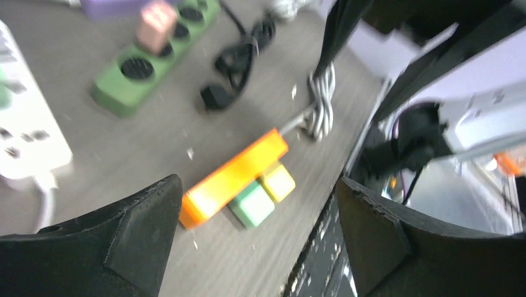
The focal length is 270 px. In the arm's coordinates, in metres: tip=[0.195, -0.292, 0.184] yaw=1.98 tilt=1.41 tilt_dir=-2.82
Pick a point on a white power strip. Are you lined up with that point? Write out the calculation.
White power strip: at (35, 151)
Where the gripper would land if lowered straight down: (179, 237)
Offset right in the image ~ -0.138 m
Offset up in the image ~ 0.049 m
Image right, in the arm's axes = (cos(yaw), sin(yaw)) = (cos(1.98), sin(1.98)) = (-0.398, 0.917)
Image up, in the arm's axes = (-sin(yaw), cos(yaw)) = (-0.917, -0.398)
Move = offset right * image right + offset up * image up = -0.138 * (-0.398, 0.917) + 0.049 * (-0.917, -0.398) = (0.010, -0.146) m
Goal = tip + move = (0.195, -0.292) + (0.010, -0.146) = (0.205, -0.438) m
Length of the move = sqrt(0.010**2 + (-0.146)**2) = 0.146 m
Lined up (within 0.02 m)? 0.146 >= 0.02, so no
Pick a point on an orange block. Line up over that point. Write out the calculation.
Orange block: at (213, 193)
Where the gripper would land if lowered straight down: (179, 237)
Offset right in the image ~ 0.015 m
Offset up in the image ~ 0.036 m
Image right, in the arm's axes = (cos(yaw), sin(yaw)) = (cos(1.98), sin(1.98)) = (-0.398, 0.917)
Image up, in the arm's axes = (-sin(yaw), cos(yaw)) = (-0.917, -0.398)
Move = offset right * image right + offset up * image up = 0.015 * (-0.398, 0.917) + 0.036 * (-0.917, -0.398) = (-0.039, -0.001) m
Goal = tip + move = (0.195, -0.292) + (-0.039, -0.001) = (0.156, -0.293) m
Length of the move = sqrt((-0.039)**2 + (-0.001)**2) = 0.039 m
Lined up before the move (within 0.02 m)? 0.039 >= 0.02, so no
